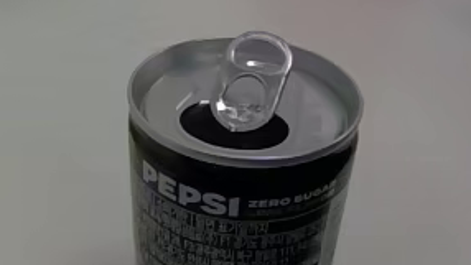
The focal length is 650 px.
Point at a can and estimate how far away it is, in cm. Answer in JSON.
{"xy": [244, 246], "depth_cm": 13.7}
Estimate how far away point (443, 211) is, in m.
0.27
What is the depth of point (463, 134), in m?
0.32
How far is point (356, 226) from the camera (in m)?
0.26
